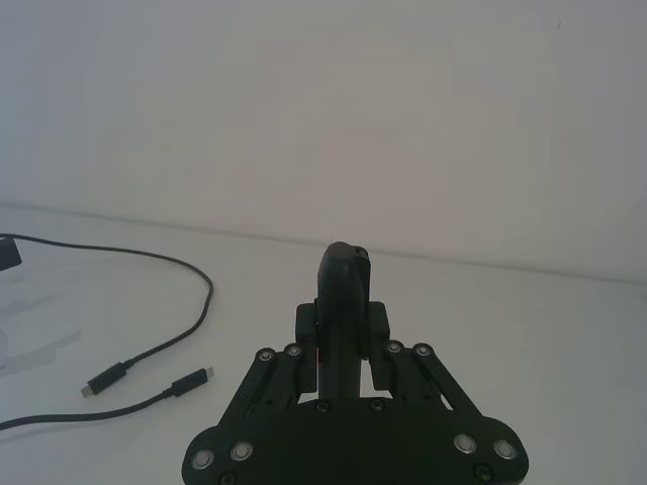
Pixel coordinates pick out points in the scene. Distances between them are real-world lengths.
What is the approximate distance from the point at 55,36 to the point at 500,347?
0.72 m

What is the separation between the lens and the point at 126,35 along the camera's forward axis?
0.55 meters

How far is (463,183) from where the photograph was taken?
1.740 ft

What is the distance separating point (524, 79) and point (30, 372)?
58.8 cm

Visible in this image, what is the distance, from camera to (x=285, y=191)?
1.965 ft

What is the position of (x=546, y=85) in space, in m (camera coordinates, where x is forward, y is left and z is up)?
(0.454, -0.255, 0.182)

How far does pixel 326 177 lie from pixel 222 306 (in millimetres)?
244

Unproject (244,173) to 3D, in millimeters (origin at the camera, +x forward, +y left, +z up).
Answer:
(602, 123, 105)

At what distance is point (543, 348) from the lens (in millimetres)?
365

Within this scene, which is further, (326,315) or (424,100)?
(424,100)

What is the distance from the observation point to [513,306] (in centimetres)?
41.7

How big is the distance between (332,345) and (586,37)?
471 millimetres

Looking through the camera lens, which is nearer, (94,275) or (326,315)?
(326,315)

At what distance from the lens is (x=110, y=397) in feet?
1.05

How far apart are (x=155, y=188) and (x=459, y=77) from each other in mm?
490

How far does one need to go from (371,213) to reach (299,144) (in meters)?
0.14

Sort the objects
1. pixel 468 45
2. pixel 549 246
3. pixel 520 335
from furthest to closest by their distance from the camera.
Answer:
pixel 549 246 → pixel 468 45 → pixel 520 335

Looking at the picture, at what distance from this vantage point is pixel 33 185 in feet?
2.35

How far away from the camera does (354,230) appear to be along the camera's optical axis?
60.1 centimetres

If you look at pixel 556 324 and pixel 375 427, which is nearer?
pixel 375 427

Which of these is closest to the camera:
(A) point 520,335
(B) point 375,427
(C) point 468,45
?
(B) point 375,427

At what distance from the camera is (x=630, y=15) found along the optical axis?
0.41 metres

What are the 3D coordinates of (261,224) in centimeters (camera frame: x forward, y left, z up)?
(63.4, 10.2, 2.8)
